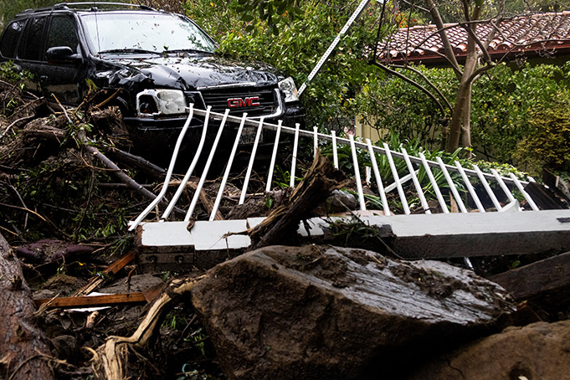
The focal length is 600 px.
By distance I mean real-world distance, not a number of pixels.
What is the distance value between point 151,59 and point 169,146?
1.34 meters

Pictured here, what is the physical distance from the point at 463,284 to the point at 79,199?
3742 millimetres

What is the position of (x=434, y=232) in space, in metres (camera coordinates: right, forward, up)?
(0.85, 3.39, -0.24)

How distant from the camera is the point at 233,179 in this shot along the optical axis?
220 inches

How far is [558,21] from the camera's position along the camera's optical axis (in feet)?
40.2

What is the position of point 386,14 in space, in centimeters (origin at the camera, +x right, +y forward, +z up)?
(155, 932, 268)

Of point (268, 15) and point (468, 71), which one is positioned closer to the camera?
point (268, 15)

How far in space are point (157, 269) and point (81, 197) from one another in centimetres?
246

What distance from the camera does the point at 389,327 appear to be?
244 centimetres

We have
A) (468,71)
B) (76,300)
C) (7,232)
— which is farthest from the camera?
(468,71)

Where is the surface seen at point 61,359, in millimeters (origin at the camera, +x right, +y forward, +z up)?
(-1147, 3048, -871)

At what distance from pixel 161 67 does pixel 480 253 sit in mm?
4084

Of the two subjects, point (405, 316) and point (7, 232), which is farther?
point (7, 232)

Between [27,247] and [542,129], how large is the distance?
304 inches

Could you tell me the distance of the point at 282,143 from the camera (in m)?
6.12

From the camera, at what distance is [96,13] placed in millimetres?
7545

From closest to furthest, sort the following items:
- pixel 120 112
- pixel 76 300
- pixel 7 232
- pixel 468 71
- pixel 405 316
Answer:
pixel 405 316 → pixel 76 300 → pixel 7 232 → pixel 120 112 → pixel 468 71

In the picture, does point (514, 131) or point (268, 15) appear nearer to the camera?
point (268, 15)

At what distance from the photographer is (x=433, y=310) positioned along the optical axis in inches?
102

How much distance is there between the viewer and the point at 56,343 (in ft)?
10.3

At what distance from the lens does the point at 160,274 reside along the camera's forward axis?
13.9 ft

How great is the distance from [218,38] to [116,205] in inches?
223

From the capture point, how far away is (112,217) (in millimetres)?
5210
